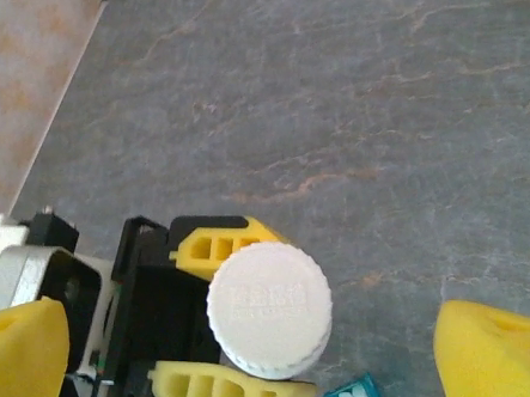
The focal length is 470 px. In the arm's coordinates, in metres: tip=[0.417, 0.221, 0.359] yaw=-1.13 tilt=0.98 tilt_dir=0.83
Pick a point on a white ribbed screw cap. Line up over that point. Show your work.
White ribbed screw cap: at (270, 303)
Spot straight below the gripper: (462, 348)
Offset right in the image ≈ -0.023 m
Offset up in the image ≈ 0.010 m
Image right, in the arm's axes = (cos(yaw), sin(yaw)) = (cos(-1.13), sin(-1.13)) = (0.427, -0.904)
Image up, in the arm's axes = (-sin(yaw), cos(yaw)) = (0.904, 0.427)
Move = offset right * image right + offset up * image up = -0.023 * (0.427, -0.904) + 0.010 * (0.904, 0.427) = (-0.001, 0.025) m
Target = tip + move = (0.417, 0.221) + (-0.001, 0.025) = (0.416, 0.246) m
Length of the move = sqrt((-0.001)^2 + 0.025^2) = 0.025 m
Lined up already (within 0.02 m)? 0.025 >= 0.02, so no
